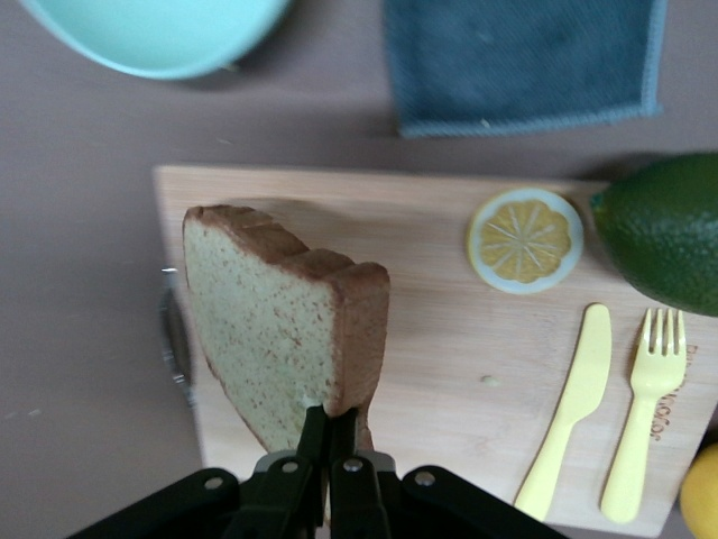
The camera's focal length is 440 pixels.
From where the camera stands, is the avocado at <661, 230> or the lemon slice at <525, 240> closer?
Of the two, the avocado at <661, 230> and the lemon slice at <525, 240>, the one nearest the camera is the avocado.

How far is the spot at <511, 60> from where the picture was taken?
The distance from the camera to the spot at <511, 60> comes out to 205 mm.

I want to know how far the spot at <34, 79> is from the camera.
The spot at <34, 79> sits 243 mm from the camera.

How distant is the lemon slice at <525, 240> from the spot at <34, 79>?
As the crow flies, the spot at <34, 79> to the lemon slice at <525, 240> is 286 mm.

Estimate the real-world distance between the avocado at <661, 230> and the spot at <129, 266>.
distance from the avocado at <661, 230> to the spot at <129, 266> is roughly 292 mm

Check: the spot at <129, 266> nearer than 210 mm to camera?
No

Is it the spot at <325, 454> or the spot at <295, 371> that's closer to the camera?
Of the spot at <325, 454> and the spot at <295, 371>, the camera is closer to the spot at <325, 454>.

